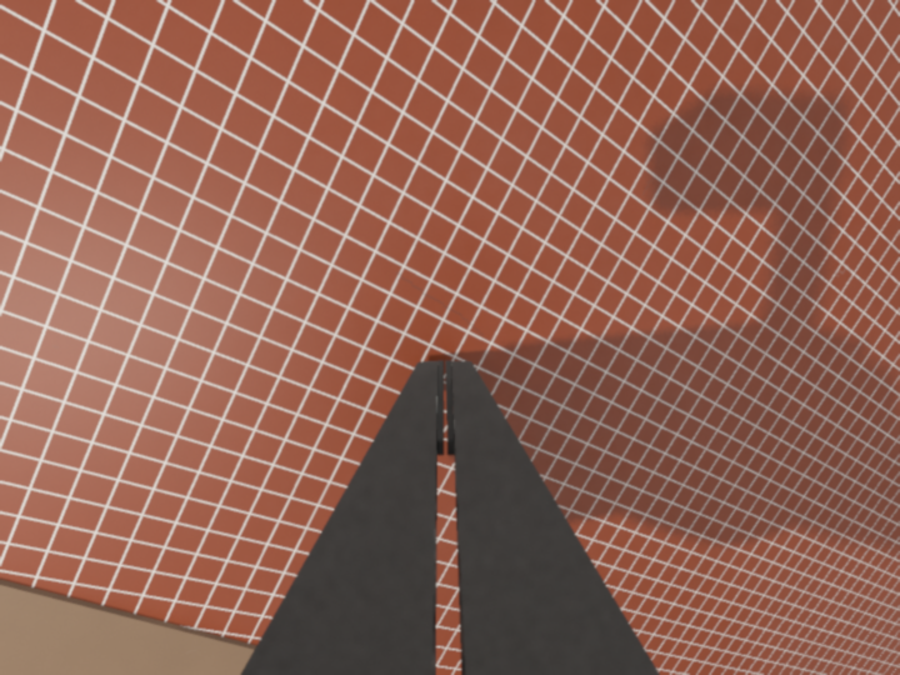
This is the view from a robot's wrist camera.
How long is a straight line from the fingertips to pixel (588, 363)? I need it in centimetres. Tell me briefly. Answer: The separation between the fingertips and pixel (588, 363) measures 5.4 cm.
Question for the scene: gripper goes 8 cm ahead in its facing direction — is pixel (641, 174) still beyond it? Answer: No
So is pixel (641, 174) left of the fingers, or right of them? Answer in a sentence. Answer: From the hand's current position, pixel (641, 174) is to the right.
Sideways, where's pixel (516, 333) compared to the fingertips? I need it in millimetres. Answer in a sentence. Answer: Centering the tool tip on pixel (516, 333) calls for a sideways translation of 24 mm right.
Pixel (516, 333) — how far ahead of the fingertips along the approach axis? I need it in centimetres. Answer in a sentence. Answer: The fingertips would draw even with pixel (516, 333) after a forward move of 1.2 cm.
